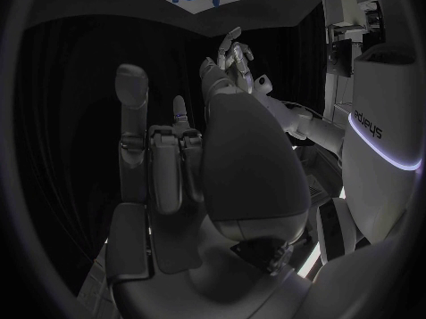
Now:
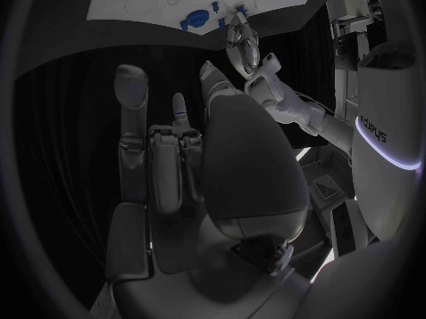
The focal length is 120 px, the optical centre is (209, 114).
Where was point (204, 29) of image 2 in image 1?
[197, 7]
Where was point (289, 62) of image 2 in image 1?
[282, 61]
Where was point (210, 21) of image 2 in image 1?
out of view
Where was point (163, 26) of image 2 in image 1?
out of view
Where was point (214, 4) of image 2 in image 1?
out of view
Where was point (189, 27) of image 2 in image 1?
out of view
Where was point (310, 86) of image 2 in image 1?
[300, 86]
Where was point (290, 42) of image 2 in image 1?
[284, 40]
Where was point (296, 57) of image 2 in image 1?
[288, 55]
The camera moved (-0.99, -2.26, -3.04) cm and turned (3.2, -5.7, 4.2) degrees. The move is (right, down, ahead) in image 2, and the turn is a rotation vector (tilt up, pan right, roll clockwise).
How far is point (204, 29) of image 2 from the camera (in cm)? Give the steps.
Match in image 1: (197, 7)
Lens distortion: too large to triangulate
Depth ≈ 39.9 cm
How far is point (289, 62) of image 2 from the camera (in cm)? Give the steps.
Match in image 1: (282, 61)
Lens distortion: too large to triangulate
Depth ≈ 115.6 cm
